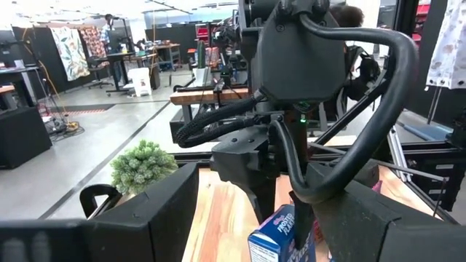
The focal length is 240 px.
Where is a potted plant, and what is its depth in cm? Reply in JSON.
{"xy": [146, 164], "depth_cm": 54.9}
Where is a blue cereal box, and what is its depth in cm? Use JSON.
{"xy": [271, 240], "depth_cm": 23.0}
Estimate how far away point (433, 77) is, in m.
2.832
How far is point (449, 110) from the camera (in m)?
2.670
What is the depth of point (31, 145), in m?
2.997
